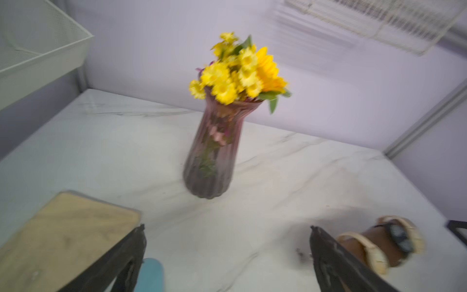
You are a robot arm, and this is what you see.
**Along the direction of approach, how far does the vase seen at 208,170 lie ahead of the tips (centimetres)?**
16.7 centimetres

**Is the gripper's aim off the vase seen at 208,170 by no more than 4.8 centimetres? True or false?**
false

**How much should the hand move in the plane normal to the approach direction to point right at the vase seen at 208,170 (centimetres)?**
3.6 centimetres to the left, then 7.6 centimetres down

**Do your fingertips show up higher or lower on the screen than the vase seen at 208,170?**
lower

